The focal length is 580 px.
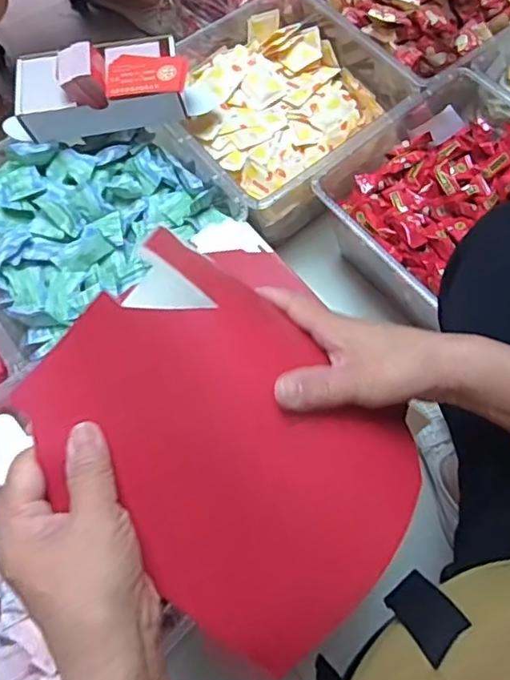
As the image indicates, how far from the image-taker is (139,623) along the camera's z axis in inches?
12.99

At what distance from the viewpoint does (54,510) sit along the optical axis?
0.36 meters

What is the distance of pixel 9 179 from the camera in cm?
76.4

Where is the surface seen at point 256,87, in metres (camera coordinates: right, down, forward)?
(0.000, -0.382, 0.819)

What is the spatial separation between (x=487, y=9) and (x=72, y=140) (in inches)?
26.26

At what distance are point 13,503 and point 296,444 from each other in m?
0.15

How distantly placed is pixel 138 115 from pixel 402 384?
2.097ft

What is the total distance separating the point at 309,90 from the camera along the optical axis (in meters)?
0.82

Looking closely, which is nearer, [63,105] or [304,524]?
[304,524]

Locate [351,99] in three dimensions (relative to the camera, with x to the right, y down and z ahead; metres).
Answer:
(0.146, -0.373, 0.824)

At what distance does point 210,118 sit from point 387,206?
0.29 metres

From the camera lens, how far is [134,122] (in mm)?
819

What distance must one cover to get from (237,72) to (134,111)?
0.533 feet

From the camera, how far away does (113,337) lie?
0.34 m

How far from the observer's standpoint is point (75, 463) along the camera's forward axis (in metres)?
0.36

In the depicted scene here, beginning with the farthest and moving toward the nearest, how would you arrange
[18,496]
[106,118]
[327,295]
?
[327,295], [106,118], [18,496]

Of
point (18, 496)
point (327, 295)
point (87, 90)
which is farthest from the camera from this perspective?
point (327, 295)

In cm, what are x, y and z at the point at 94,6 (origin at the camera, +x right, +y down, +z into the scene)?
(-32.0, -66.1, 108.0)

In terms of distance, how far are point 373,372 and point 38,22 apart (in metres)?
1.21

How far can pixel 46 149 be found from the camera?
0.76 meters

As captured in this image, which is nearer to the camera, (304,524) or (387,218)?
(304,524)

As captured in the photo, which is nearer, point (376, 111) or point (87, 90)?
point (87, 90)

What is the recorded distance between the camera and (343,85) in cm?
83.5
